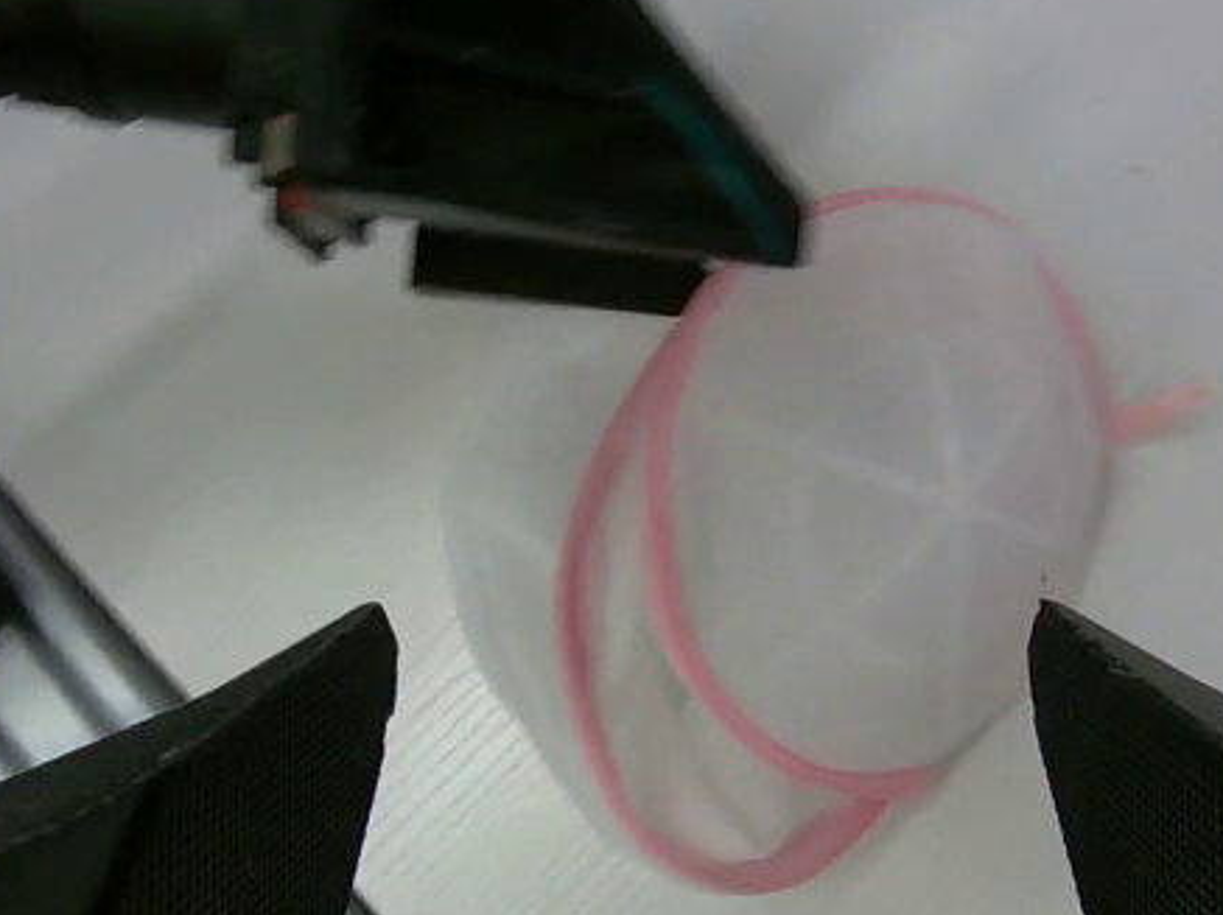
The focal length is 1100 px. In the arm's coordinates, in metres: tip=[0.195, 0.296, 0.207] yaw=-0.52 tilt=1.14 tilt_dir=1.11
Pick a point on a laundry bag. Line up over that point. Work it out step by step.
Laundry bag: at (866, 516)
Going straight down, the gripper lands at: (783, 715)
Offset right in the image ≈ 0.027 m
Offset up in the image ≈ 0.062 m
Image right, in the arm's axes = (cos(yaw), sin(yaw)) = (cos(-0.52), sin(-0.52)) = (0.868, -0.497)
Image up, in the arm's axes = (-sin(yaw), cos(yaw)) = (0.497, 0.868)
Move = offset right · image right + offset up · image up = 0.027 · (0.868, -0.497) + 0.062 · (0.497, 0.868) = (0.054, 0.040) m
Target = tip + move = (0.195, 0.296) + (0.054, 0.040) = (0.249, 0.336) m
Distance to move = √(0.054² + 0.040²) = 0.067 m
Lined up before moving (within 0.02 m)? 0.067 ≥ 0.02, so no
